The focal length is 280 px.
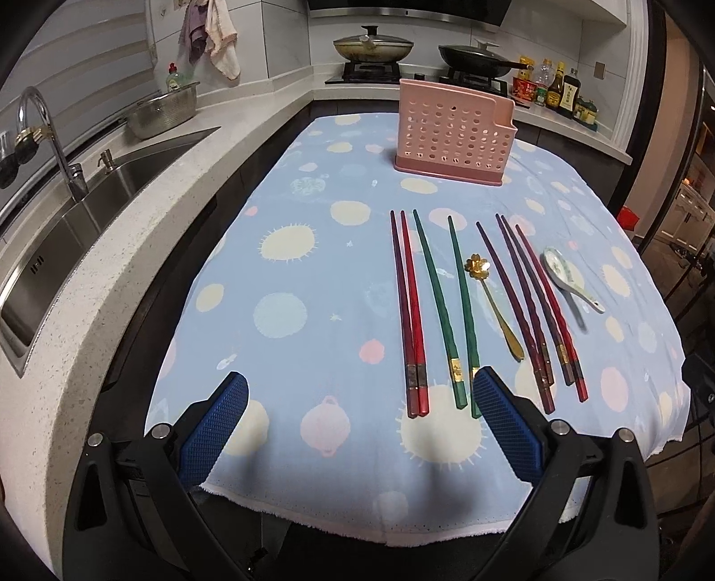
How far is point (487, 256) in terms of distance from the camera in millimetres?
279

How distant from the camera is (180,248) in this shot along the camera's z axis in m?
0.28

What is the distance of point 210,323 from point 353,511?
196 millimetres

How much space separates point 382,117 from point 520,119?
52.6 centimetres

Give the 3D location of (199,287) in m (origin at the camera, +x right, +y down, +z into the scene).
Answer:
(-0.165, -0.003, 0.256)

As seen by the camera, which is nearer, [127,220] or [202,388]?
[202,388]

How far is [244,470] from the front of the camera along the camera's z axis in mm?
149

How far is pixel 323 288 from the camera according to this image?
0.25m

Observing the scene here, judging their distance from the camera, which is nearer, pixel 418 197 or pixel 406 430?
pixel 406 430

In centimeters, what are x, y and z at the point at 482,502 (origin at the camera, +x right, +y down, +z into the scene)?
(8.3, 14.2, 13.0)

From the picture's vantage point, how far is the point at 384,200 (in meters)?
0.34

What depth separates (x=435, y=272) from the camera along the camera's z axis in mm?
261

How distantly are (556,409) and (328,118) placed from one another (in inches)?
28.04

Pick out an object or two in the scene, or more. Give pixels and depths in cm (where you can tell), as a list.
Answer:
- blue spotted cloth (291, 340): 21.7 cm
- pink perforated holder (452, 134): 33.7 cm
- gold flower-headed spoon (492, 304): 23.9 cm
- white ceramic spoon (569, 282): 24.3 cm
- steel sink (89, 210)

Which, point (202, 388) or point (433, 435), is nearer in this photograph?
point (433, 435)

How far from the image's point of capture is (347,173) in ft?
1.29

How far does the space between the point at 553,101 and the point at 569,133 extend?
41.3 cm

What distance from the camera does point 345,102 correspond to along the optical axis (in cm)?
73.0
